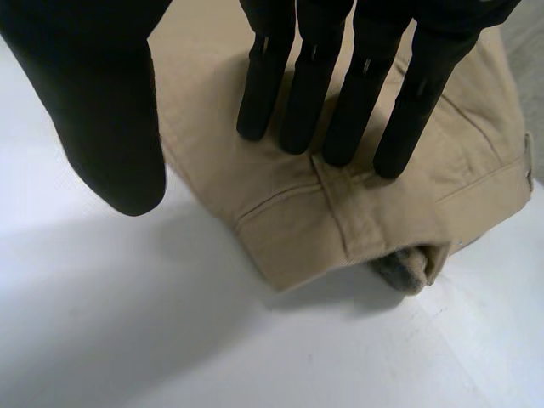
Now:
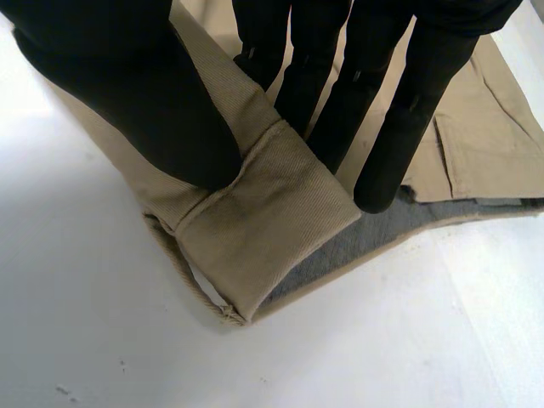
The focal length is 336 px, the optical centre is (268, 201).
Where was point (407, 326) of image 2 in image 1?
out of view
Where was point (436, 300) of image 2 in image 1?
[449, 386]
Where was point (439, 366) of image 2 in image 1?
out of view
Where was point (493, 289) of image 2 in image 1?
[498, 359]
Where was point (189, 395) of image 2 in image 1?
out of view
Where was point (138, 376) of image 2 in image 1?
out of view
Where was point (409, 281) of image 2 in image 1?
[418, 372]
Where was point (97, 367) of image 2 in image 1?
out of view
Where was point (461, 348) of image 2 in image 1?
out of view
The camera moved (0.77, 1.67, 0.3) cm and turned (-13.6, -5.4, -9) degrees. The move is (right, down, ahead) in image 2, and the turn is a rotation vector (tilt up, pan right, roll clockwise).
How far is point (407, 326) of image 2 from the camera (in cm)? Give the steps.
In image 1: out of view, so can't triangulate
Depth by eye: about 17.5 cm
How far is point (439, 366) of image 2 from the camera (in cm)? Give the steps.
In image 1: out of view, so can't triangulate
Depth by eye: about 17.8 cm
